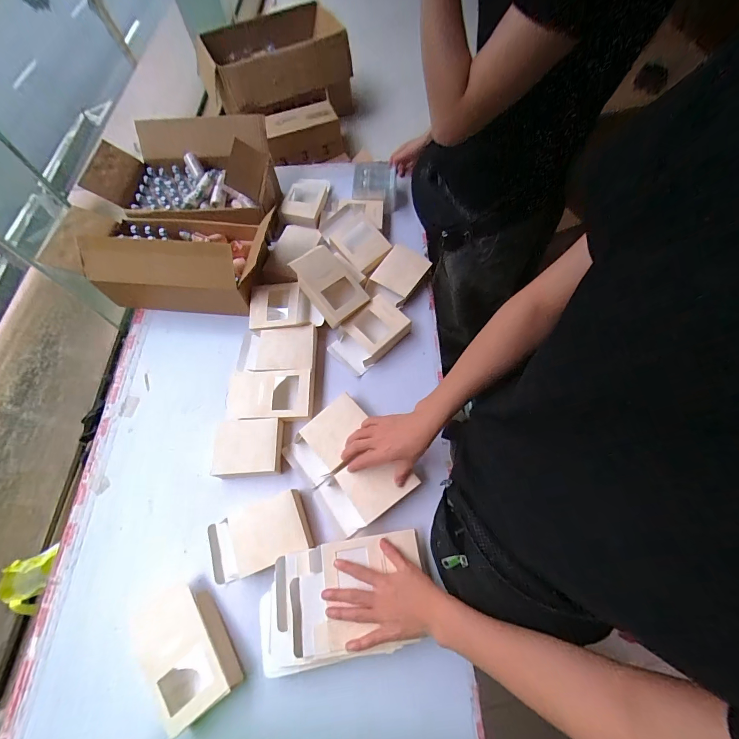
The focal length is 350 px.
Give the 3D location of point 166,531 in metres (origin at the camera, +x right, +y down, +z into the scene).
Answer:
(-0.331, 0.264, 0.563)

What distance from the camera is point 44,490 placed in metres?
1.295

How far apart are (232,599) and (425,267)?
2.207 feet

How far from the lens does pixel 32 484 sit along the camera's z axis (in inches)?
50.26

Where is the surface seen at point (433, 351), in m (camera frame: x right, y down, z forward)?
(0.125, -0.036, 0.669)

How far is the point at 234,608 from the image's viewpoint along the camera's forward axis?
514 millimetres

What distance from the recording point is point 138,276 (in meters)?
0.649

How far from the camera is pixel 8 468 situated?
1.240 meters

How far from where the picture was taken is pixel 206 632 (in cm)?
47.4

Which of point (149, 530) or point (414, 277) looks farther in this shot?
point (414, 277)

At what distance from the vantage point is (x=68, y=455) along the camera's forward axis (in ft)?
4.448

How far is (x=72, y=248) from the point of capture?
2.147 ft

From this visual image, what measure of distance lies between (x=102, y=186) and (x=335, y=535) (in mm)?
849

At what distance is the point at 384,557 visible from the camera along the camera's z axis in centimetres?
49.7

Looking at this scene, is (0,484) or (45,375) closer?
(0,484)

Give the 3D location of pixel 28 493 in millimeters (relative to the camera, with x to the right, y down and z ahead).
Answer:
(-1251, 455, 1265)

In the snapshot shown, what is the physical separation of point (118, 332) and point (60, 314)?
35.0cm

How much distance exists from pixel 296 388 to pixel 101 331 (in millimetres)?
1262

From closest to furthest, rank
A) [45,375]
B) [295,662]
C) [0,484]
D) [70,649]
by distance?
[295,662], [70,649], [0,484], [45,375]

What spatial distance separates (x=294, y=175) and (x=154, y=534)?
33.30 inches

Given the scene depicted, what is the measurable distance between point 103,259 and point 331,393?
49.0 centimetres

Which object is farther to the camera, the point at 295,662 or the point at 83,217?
the point at 83,217

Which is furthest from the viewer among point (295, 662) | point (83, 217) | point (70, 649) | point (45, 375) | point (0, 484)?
point (45, 375)
